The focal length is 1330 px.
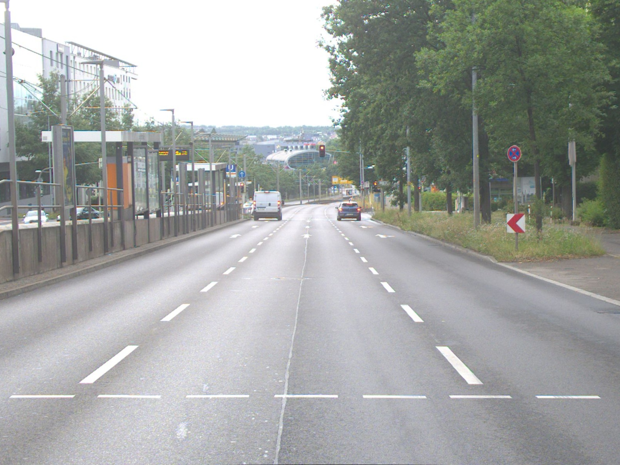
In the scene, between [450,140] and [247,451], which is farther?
[450,140]

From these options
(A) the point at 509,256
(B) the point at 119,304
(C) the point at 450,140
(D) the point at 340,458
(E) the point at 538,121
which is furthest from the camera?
(C) the point at 450,140

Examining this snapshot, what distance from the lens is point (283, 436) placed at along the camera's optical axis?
8.88m

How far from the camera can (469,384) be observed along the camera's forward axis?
1148cm

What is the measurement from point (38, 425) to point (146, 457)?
4.67ft

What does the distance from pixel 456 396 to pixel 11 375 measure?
13.3ft

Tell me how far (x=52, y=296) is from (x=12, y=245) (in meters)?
2.41

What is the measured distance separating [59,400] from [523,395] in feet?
12.3

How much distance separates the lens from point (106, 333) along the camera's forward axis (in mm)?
15749

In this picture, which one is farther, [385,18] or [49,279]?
[385,18]

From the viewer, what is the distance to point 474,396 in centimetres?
1078

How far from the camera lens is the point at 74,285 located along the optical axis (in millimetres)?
24657

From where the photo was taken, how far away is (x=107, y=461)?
8079 mm

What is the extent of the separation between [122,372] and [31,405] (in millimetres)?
1991

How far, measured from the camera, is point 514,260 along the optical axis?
111 feet

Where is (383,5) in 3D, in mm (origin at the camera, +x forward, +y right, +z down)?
(44177, 2456, -7501)

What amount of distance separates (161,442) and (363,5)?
3714 cm

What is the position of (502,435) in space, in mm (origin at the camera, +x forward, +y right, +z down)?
(9010, 1308, 1368)

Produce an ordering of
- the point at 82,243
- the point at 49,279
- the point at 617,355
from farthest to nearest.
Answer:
the point at 82,243 → the point at 49,279 → the point at 617,355

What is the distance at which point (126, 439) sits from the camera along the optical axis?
28.9 ft

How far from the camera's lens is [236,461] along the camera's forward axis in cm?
798

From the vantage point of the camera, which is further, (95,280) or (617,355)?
(95,280)

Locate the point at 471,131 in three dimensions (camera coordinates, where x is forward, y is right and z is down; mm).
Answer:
(47626, 5795, -3614)
